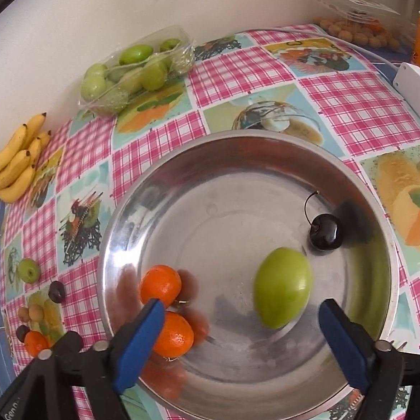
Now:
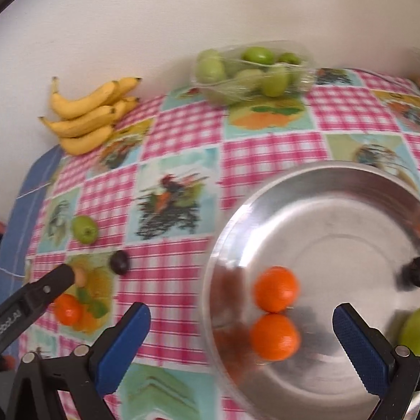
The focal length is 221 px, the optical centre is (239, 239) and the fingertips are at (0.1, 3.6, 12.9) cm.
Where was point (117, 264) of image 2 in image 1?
[55, 294]
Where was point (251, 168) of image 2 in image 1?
[136, 171]
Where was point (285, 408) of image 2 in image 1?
[205, 403]
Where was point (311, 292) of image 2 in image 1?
[203, 282]
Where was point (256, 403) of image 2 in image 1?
[173, 402]
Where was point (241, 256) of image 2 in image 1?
[129, 262]
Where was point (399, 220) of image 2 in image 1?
[293, 178]
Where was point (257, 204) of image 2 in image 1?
[132, 209]
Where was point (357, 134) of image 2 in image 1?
[239, 98]
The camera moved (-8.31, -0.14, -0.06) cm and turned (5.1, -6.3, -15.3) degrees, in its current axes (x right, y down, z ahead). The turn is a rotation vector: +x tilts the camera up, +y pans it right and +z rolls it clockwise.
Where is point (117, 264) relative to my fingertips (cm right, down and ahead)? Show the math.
In image 1: (55, 294)
Lens distortion: too large to triangulate
Depth by eye ~ 21.1 cm
Right of the camera ~ -13.2 cm
Down from the camera ~ 2.7 cm
Offset = (right, down, depth) - fingertips = (-13.2, 2.7, 21.1) - (0.1, 3.6, 12.9) = (-13.3, -0.9, 8.2) cm
Between the fingers? no
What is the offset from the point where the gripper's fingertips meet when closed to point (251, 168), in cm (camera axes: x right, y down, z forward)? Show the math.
In image 1: (136, 171)
Lens distortion: too large to triangulate
Depth by eye ~ 23.7 cm
Right of the camera ~ 1.3 cm
Down from the camera ~ -7.9 cm
Offset = (right, down, depth) - fingertips = (1.3, -7.9, 23.7) - (0.1, 3.6, 12.9) = (1.2, -11.5, 10.8) cm
Between the fingers? no
